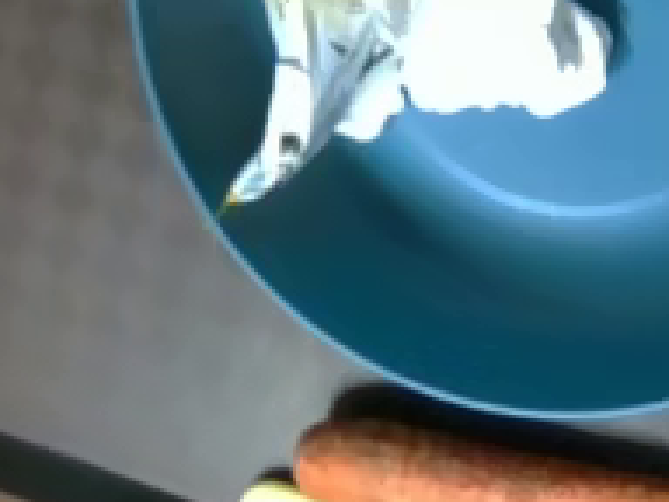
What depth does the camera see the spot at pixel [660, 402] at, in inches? 10.3
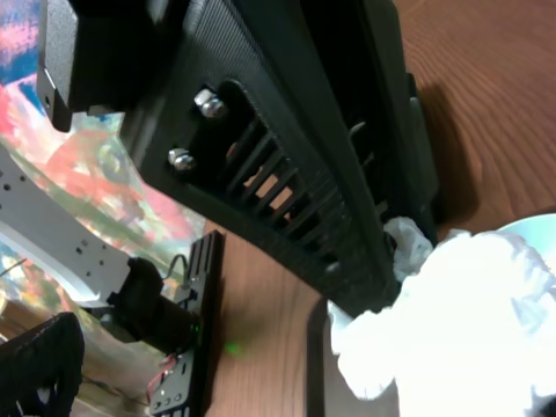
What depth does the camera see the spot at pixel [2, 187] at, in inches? 12.7
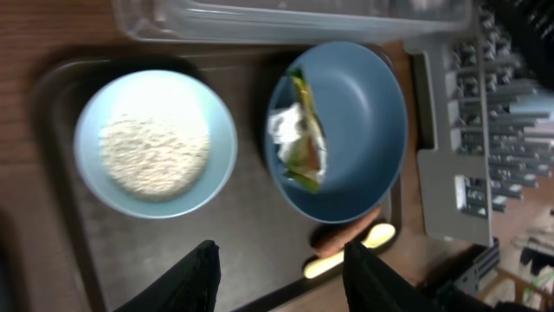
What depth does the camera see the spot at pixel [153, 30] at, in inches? 10.1
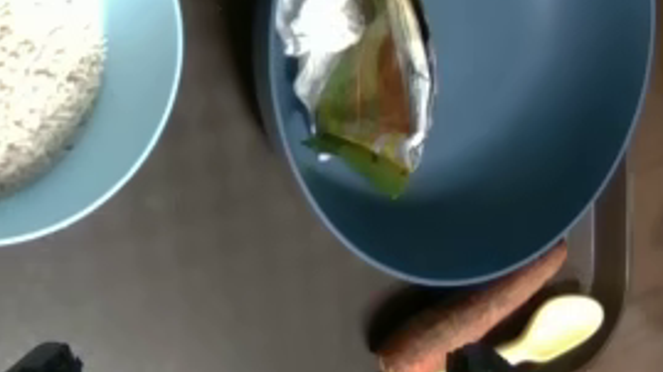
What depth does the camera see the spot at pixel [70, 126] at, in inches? 10.7
